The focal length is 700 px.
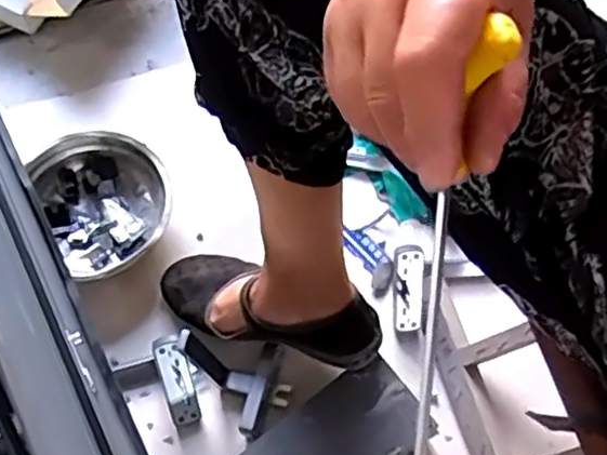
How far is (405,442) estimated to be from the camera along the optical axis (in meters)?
0.70

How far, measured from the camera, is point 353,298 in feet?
2.23

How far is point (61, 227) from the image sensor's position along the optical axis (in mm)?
830

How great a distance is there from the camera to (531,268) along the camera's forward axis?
463 millimetres

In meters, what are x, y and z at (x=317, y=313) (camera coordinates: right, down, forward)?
(0.014, 0.084, 0.686)

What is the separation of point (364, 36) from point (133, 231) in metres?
0.62

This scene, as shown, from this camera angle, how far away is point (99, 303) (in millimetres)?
806

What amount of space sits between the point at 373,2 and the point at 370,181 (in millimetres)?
634

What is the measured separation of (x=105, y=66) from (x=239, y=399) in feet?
1.59

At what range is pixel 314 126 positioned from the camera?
54.6 cm

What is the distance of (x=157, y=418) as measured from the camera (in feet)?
2.50

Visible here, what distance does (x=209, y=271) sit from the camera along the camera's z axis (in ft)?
2.58

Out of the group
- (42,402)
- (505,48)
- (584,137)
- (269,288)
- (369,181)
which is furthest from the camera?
(369,181)

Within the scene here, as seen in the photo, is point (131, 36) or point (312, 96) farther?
point (131, 36)

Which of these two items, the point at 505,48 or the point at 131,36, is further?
the point at 131,36

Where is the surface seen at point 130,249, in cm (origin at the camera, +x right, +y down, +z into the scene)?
(-20.1, 2.5, 81.2)

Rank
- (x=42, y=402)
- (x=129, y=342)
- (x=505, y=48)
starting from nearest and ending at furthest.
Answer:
(x=505, y=48), (x=42, y=402), (x=129, y=342)

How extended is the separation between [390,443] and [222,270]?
257 mm

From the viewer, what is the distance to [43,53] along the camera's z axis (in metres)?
0.94

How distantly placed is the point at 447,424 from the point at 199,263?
32.3cm

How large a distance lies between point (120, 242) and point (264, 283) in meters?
0.23

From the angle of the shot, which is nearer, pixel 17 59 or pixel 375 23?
pixel 375 23

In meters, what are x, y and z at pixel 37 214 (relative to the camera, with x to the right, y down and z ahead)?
(-0.238, -0.012, 0.622)
